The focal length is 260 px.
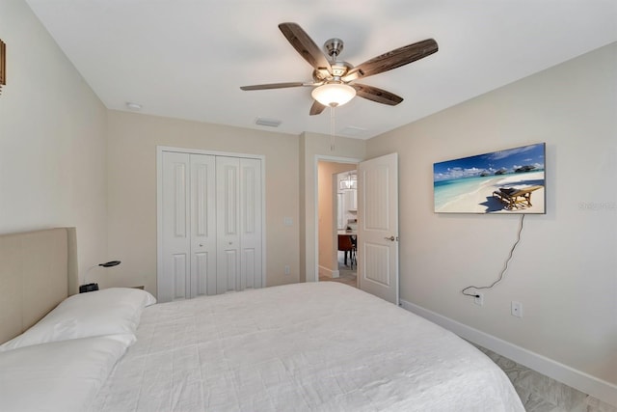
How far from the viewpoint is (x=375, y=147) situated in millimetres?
3980

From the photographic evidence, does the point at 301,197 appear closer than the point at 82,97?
No

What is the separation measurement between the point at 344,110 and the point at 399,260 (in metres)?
2.09

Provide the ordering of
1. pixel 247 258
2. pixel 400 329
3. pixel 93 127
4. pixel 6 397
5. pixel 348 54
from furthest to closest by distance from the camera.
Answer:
pixel 247 258, pixel 93 127, pixel 348 54, pixel 400 329, pixel 6 397

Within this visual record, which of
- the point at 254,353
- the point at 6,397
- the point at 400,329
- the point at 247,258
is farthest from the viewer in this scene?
the point at 247,258

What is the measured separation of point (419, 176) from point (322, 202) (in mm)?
2656

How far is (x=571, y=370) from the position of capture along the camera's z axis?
6.51 feet

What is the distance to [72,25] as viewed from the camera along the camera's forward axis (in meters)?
1.62

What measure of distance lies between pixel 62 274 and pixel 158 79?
1.67m

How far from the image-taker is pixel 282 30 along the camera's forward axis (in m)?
1.31

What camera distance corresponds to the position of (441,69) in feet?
6.93

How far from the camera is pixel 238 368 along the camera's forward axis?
44.4 inches

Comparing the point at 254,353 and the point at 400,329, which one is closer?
the point at 254,353

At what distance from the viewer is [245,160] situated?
3604mm

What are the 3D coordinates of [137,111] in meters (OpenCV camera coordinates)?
(-1.95, -1.08, 3.00)

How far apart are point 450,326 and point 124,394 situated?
118 inches

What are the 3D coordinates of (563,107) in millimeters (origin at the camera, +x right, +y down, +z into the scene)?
(1994, -769, 2053)

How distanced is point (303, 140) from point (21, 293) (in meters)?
3.18

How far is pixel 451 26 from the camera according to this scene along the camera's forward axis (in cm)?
163

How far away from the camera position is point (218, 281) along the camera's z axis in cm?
343

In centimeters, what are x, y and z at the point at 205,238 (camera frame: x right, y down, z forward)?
(-132, 42, 337)

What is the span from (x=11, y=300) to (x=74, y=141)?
135cm
